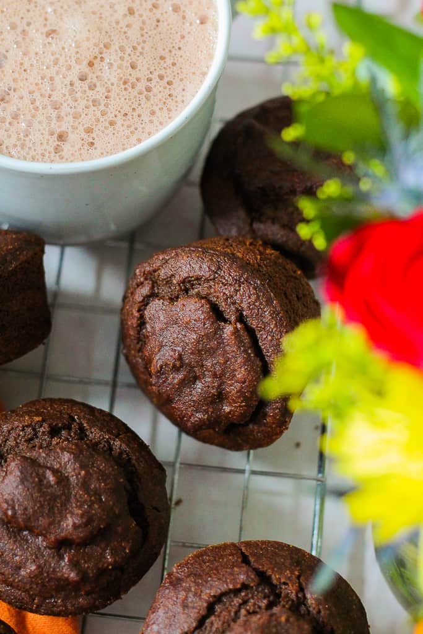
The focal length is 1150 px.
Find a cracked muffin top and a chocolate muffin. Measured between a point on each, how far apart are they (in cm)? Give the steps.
Cracked muffin top: at (262, 182), depth ≈ 40.6 cm
Chocolate muffin: at (215, 337), depth ≈ 37.0 cm
Gap in the image plane ≈ 5.7 cm
Depth gap = 40.6 - 37.0 = 3.6 cm
Straight-line distance = sqrt(gap in the image plane^2 + depth gap^2) = sqrt(5.7^2 + 3.6^2) = 6.7 cm
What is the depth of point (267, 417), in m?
0.379
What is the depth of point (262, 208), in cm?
41.1
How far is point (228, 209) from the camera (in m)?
0.413
